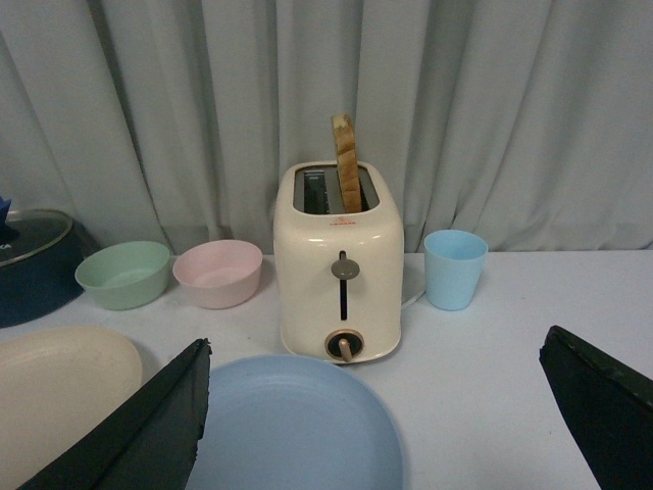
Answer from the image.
lens-to-spot at x=507, y=197 distance (centimeters) = 57
closer to viewer the spot at x=584, y=49 vs the spot at x=301, y=399 = spot at x=301, y=399
depth at the spot at x=269, y=300 (centimeters) = 54
shallower of the spot at x=618, y=404 and the spot at x=497, y=311 = spot at x=618, y=404
true distance the spot at x=507, y=197 to the spot at x=269, y=300 (centimeters) = 36
